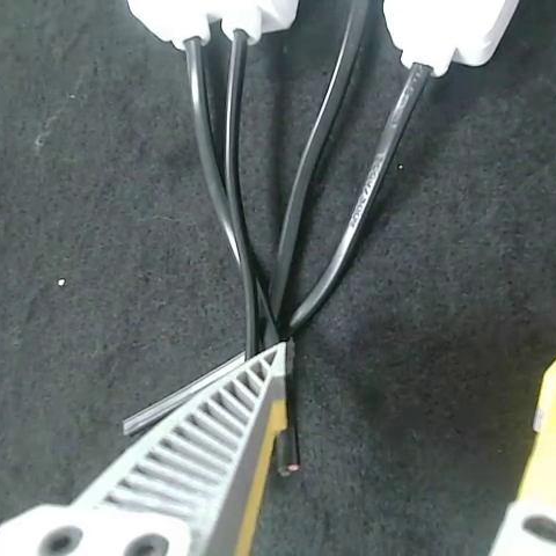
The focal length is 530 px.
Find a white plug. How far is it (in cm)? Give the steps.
Location: (436, 34)
Endpoints: (392, 38), (500, 38)
Apparent span = 500 - 392 = 108 px
Actual span: about 2.7 cm
Depth = focal length * actual span / apparent span = 530 * 2.7 / 108 = 13.2 cm
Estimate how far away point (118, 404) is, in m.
0.167
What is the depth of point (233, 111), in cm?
14.8
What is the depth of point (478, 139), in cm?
14.1
